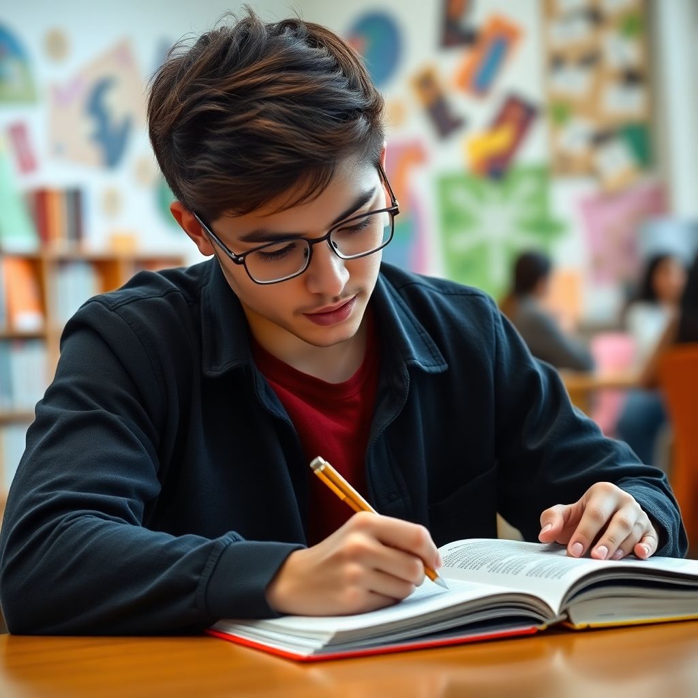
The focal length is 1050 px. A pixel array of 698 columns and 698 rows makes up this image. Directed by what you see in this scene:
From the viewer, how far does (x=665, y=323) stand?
5.82 metres

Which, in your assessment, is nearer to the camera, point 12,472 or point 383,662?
point 383,662

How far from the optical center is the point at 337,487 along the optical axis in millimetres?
951

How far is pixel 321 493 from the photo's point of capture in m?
1.37

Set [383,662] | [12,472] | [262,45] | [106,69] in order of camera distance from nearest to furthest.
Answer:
[383,662] < [262,45] < [12,472] < [106,69]

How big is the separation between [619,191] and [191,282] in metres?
5.70

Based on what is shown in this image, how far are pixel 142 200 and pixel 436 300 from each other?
4617mm

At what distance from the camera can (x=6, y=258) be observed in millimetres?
4914

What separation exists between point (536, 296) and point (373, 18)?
7.05 feet

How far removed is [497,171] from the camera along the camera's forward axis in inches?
262

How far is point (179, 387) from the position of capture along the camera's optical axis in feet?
4.22

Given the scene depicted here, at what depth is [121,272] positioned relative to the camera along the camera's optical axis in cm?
531

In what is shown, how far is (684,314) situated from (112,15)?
3.52 m

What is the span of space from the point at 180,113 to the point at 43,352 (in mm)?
4033

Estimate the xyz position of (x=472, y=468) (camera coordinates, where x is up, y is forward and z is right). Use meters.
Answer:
(-0.17, 1.45, 0.17)

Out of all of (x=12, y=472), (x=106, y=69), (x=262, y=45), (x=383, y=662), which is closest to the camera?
(x=383, y=662)

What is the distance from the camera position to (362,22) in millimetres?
6594

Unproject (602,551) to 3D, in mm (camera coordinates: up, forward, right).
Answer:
(-200, 1039, 251)

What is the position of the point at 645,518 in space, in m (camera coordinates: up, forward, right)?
(-0.18, 1.12, 0.32)

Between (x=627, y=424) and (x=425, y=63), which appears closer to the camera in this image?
(x=627, y=424)

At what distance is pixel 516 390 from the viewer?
4.77ft

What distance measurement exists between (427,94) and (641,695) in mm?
6272
